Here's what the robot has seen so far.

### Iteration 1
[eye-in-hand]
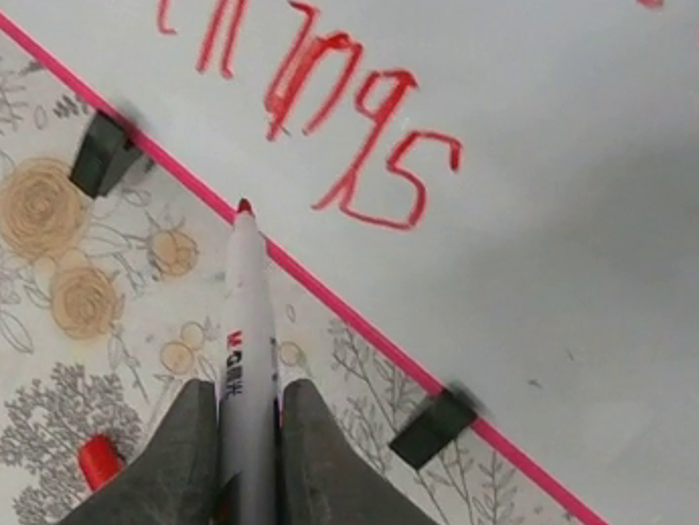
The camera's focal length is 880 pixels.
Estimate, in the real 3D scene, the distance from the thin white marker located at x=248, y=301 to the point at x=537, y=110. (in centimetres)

9.1 centimeters


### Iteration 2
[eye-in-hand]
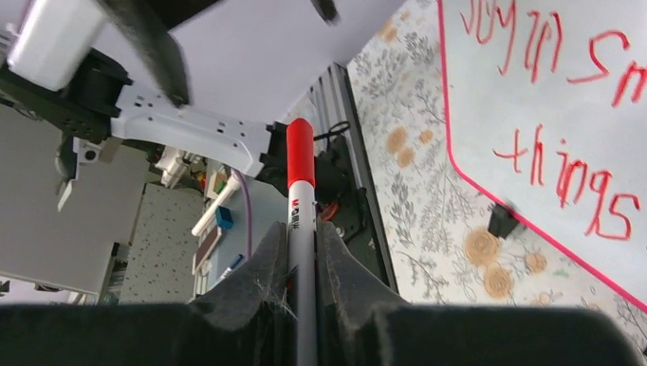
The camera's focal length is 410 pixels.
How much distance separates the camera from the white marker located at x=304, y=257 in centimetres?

10.3 centimeters

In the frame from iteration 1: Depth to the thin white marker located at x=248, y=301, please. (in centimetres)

15.8 centimeters

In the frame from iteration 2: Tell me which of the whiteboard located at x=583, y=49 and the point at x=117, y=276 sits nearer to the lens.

the whiteboard located at x=583, y=49

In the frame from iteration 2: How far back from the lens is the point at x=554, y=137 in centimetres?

29.3 centimeters

